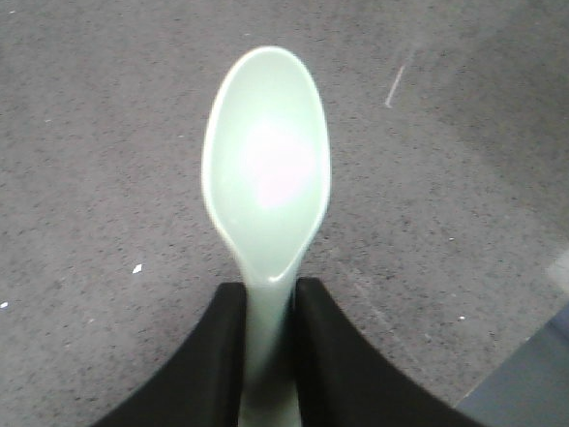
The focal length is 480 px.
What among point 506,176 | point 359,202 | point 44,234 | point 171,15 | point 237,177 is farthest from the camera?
point 171,15

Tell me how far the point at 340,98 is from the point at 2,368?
426 millimetres

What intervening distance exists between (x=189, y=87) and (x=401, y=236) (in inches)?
11.28

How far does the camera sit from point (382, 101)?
563mm

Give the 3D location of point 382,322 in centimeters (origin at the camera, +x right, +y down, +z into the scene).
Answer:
(8.6, 9.5, 42.7)

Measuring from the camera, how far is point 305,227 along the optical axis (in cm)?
12.3

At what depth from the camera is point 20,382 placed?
370 millimetres

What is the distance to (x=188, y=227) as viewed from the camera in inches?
17.75

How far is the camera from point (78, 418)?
364mm

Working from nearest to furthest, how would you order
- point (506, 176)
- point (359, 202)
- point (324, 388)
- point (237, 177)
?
point (324, 388), point (237, 177), point (359, 202), point (506, 176)

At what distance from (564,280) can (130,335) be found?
15.75 inches

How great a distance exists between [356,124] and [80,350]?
1.177 ft

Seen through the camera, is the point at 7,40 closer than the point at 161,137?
No

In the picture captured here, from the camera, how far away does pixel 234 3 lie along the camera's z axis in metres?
0.624

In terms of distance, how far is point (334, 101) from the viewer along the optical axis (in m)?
0.554

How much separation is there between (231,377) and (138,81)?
1.678 ft

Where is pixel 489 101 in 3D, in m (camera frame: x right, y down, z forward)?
(0.245, -0.135, 0.581)

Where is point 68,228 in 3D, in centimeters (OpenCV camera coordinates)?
(-19.9, 1.3, 43.6)

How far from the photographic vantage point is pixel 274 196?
0.121m

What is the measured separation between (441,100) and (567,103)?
15.7cm

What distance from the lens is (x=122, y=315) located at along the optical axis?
0.404 m

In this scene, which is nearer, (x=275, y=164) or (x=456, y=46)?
(x=275, y=164)

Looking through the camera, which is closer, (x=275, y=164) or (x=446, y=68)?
(x=275, y=164)
